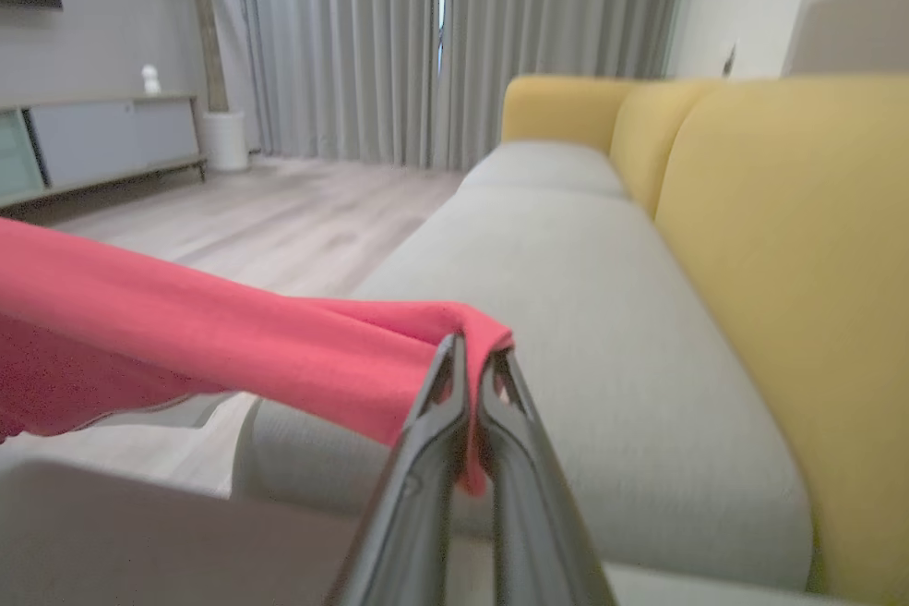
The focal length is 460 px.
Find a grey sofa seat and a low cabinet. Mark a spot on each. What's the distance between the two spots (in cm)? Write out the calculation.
Grey sofa seat: at (578, 311), depth ≈ 60.1 cm
Low cabinet: at (44, 145), depth ≈ 176.5 cm
Offset across the image ≈ 196.7 cm
Depth offset = 176.5 - 60.1 = 116.4 cm
Straight-line distance = √(offset across the image² + depth offset²) = √(196.7² + 116.4²) = 228.6 cm
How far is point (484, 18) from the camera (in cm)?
302.1
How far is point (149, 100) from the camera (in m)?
2.218
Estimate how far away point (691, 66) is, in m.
2.258
